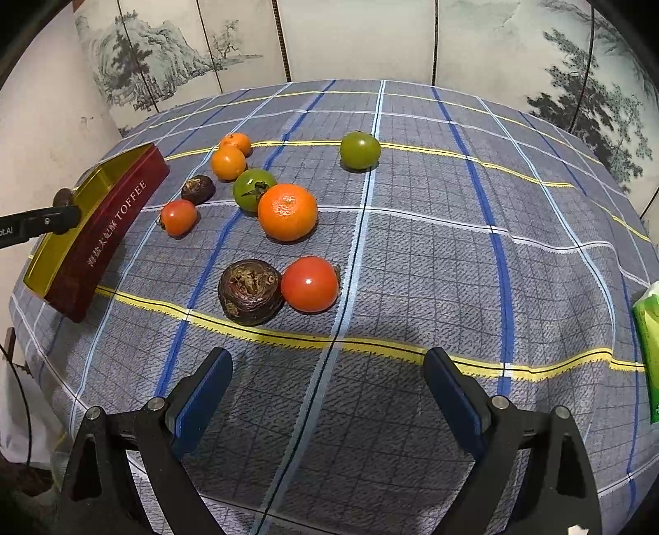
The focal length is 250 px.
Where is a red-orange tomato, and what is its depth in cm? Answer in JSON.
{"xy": [309, 283], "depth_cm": 13.1}
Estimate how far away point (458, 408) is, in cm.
7.2
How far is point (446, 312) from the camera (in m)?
0.14
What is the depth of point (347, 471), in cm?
9.9
